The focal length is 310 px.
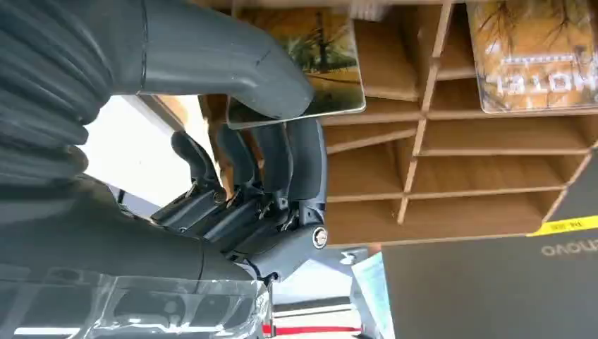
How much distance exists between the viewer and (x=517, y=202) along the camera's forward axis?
0.712 ft

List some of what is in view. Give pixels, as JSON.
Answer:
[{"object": "card", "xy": [320, 59]}]

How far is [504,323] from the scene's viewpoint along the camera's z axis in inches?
9.85

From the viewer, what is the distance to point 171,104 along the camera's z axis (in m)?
0.253

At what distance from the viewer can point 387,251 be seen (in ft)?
1.069

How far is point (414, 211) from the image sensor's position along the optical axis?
0.709 feet

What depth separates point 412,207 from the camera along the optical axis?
0.217 metres

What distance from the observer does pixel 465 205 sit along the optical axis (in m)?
0.216
